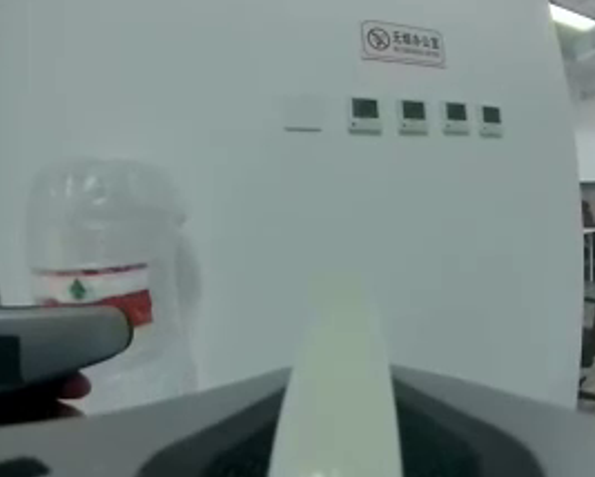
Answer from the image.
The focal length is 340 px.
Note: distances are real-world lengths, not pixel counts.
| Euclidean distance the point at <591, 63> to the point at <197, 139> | 484.4 cm |
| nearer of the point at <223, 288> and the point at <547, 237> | The point at <223, 288> |
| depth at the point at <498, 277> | 85.6 cm |
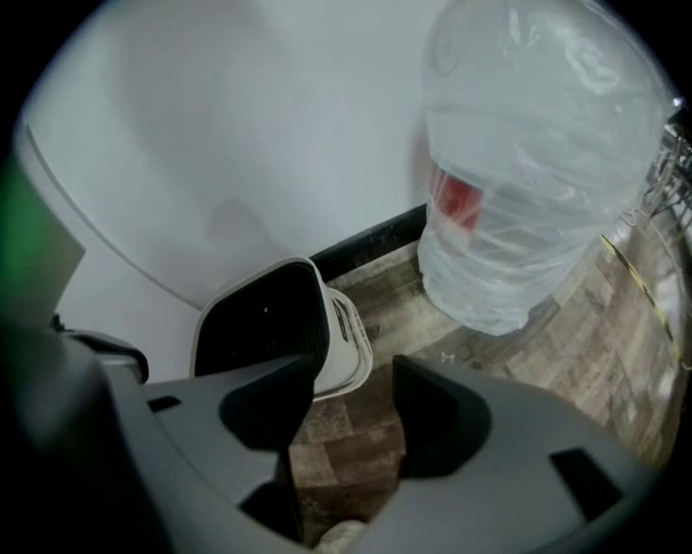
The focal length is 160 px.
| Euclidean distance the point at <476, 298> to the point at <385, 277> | 20.6 cm |
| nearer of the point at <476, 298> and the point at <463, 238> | The point at <463, 238> |
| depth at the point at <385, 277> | 38.0 cm |
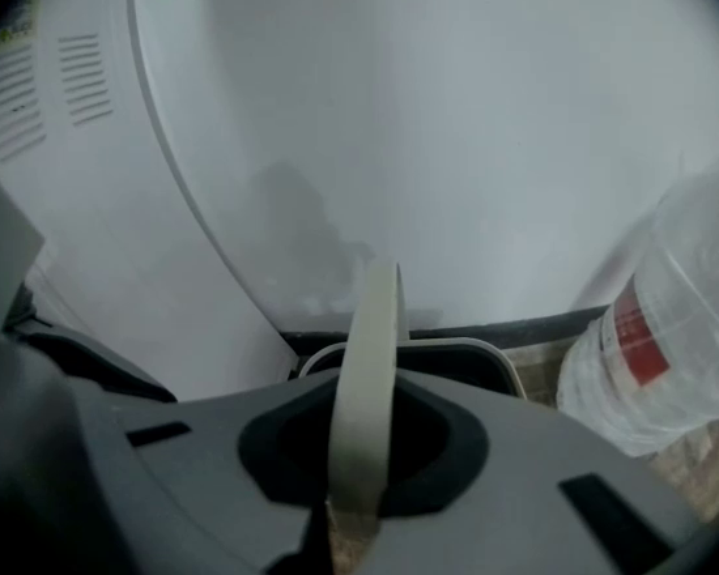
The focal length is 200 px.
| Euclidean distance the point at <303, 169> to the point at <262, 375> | 35.3 cm |
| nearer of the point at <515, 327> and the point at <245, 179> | The point at <245, 179> |
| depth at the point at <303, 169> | 17.9 cm |
